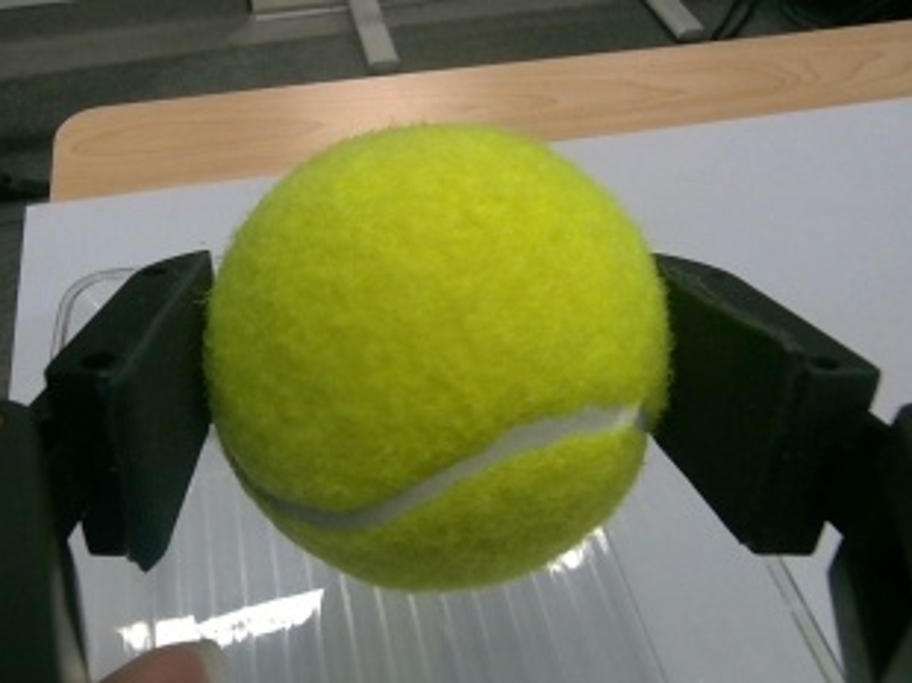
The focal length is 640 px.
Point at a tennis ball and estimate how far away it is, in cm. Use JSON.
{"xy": [433, 340], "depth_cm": 7.5}
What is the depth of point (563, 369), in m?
0.077
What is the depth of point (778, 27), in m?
1.670
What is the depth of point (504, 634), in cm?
19.9
